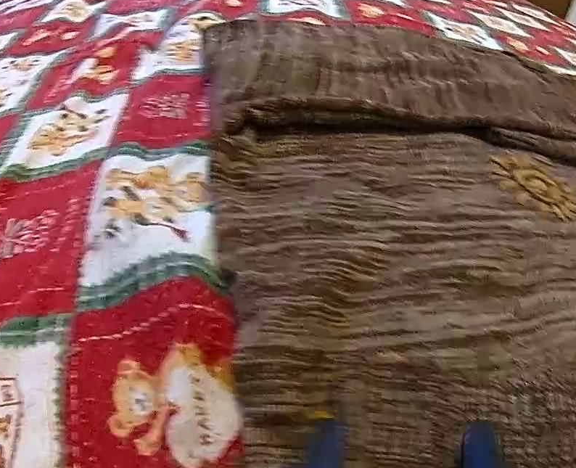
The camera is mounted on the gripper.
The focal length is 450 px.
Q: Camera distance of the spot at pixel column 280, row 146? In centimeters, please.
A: approx. 21.3 centimeters
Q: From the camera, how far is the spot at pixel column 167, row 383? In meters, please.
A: approx. 0.125 meters
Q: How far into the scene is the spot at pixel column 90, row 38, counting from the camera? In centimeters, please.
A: approx. 38.9 centimeters
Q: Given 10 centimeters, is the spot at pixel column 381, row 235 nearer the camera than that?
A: no
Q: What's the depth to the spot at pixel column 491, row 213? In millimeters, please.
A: approx. 192 millimeters
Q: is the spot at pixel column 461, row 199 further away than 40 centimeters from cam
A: no
